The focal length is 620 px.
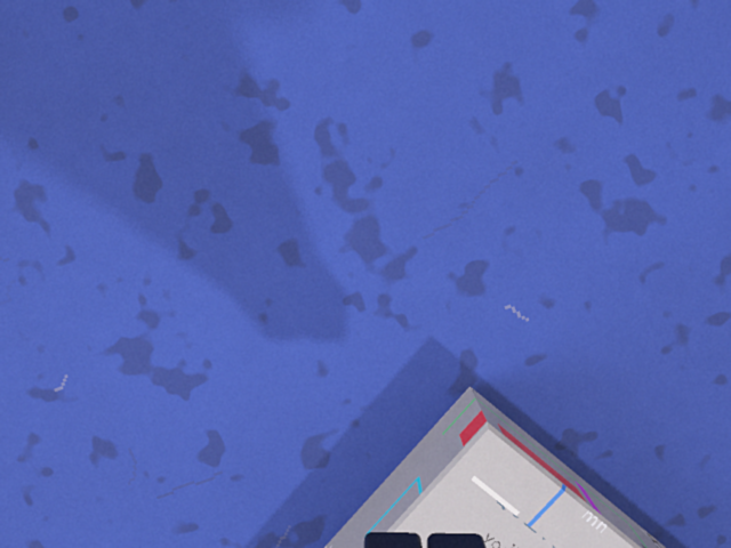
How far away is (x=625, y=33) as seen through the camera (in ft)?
0.42

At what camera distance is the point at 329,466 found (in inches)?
5.67

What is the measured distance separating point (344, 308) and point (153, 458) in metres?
0.06

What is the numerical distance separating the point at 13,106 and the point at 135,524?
9.8cm

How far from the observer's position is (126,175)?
0.13 meters

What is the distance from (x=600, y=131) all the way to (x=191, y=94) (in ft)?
0.29

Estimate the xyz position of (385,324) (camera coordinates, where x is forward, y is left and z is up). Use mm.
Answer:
(139, -4, -11)

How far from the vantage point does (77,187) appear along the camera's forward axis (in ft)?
0.44

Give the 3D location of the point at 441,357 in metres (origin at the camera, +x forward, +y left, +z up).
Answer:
(0.140, -0.017, -0.019)

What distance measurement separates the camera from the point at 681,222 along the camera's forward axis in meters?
0.14

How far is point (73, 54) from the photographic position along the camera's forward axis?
129mm

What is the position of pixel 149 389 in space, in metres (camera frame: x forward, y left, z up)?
(0.141, 0.049, -0.026)

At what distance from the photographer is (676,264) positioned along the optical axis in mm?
136

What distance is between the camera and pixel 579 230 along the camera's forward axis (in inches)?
5.33

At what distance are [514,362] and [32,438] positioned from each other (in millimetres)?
112

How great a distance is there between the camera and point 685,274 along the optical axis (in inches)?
5.39

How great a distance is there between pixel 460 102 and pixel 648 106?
0.04 meters
